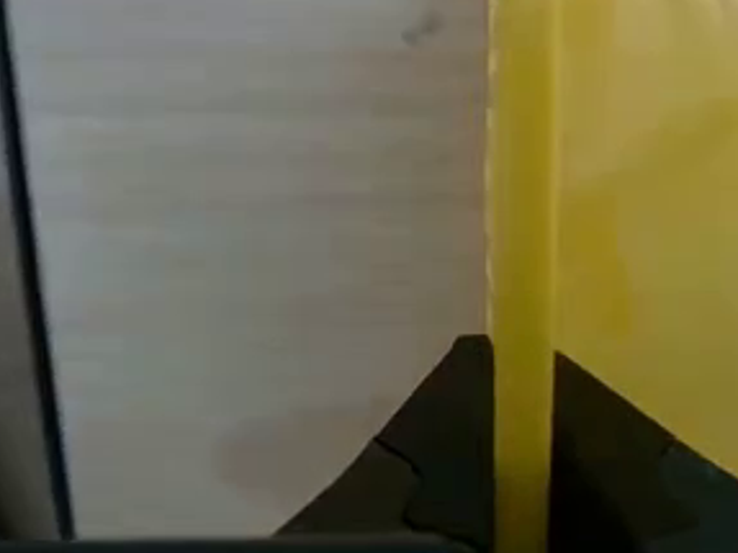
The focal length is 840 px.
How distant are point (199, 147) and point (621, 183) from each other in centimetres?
7.4

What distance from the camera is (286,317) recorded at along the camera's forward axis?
0.453ft

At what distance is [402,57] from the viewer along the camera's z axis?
12.8cm

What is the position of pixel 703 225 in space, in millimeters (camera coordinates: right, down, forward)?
(61, -9, 149)

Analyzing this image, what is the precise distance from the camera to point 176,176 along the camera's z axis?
13.3 centimetres

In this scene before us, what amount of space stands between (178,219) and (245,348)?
24 mm

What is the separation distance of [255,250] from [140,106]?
29 mm

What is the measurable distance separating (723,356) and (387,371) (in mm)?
66

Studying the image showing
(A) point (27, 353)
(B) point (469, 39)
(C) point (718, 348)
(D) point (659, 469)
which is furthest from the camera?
(A) point (27, 353)

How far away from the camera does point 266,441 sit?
143 millimetres

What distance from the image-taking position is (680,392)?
0.511 feet

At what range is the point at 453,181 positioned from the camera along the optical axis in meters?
0.133

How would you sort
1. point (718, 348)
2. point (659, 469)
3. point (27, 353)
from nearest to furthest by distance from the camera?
point (659, 469), point (718, 348), point (27, 353)

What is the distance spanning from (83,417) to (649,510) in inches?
4.15

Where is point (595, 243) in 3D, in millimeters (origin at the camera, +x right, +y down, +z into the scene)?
(41, -6, 149)

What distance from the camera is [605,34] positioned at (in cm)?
14.1

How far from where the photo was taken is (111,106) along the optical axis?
13.0cm

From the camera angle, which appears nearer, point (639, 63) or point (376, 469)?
point (376, 469)

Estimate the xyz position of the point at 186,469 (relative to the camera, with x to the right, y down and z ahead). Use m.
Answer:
(-0.031, 0.032, 0.144)

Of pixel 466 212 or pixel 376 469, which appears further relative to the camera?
pixel 466 212

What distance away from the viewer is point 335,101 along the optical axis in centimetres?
13.0
